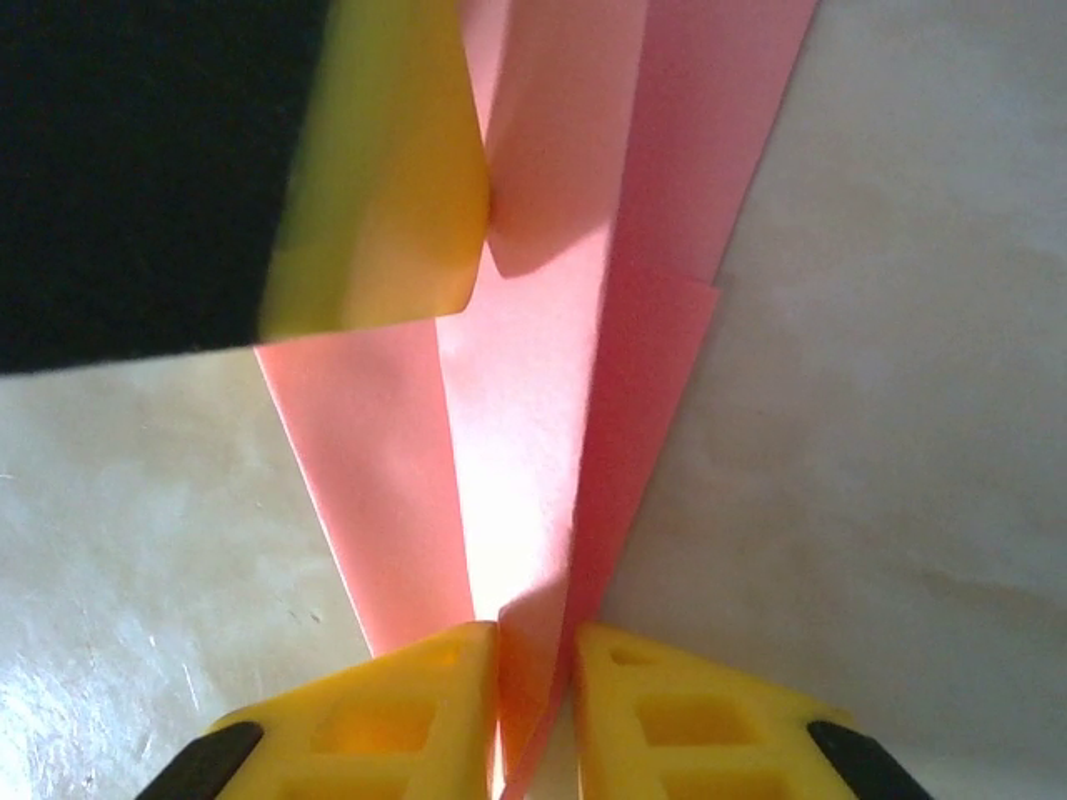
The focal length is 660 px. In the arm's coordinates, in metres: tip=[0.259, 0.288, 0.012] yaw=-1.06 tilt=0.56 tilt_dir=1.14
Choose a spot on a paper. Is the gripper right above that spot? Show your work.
Paper: pixel (551, 387)
Spot straight below the gripper: (538, 654)
Error right in the image: about 0.003 m
Error up in the image: about 0.037 m
Image right, in the arm's axes = (cos(yaw), sin(yaw)) = (cos(-1.06), sin(-1.06)) = (0.489, -0.872)
Image up, in the arm's axes = (-sin(yaw), cos(yaw)) = (0.872, 0.489)
Move = error right * image right + error up * image up = 0.003 * (0.489, -0.872) + 0.037 * (0.872, 0.489) = (0.034, 0.015) m
New position = tip + move = (0.259, 0.288) + (0.034, 0.015) = (0.293, 0.303) m
Length of the move = sqrt(0.034^2 + 0.015^2) = 0.037 m
Lined up (within 0.02 m)? 0.037 >= 0.02, so no
